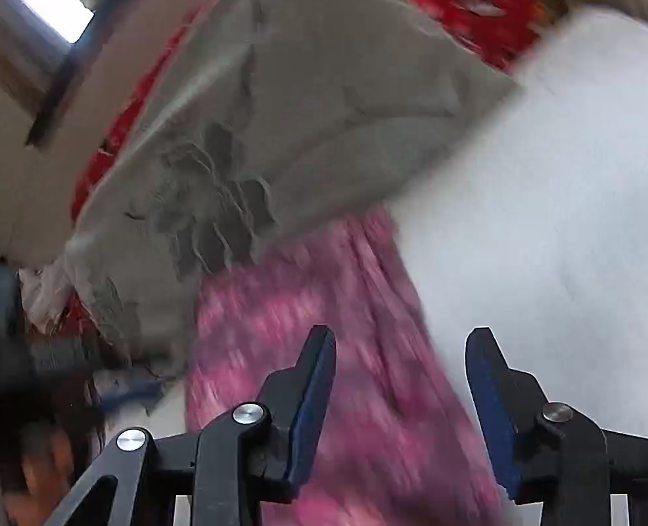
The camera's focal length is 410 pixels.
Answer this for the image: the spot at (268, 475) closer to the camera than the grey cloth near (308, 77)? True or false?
True.
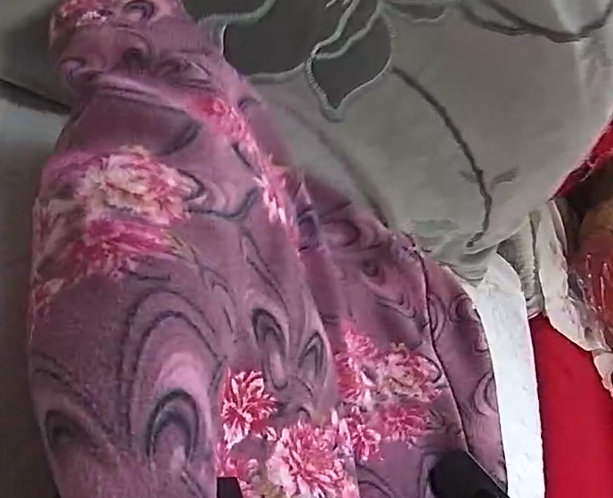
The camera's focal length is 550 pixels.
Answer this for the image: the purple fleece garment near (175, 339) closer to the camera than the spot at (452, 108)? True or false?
True.
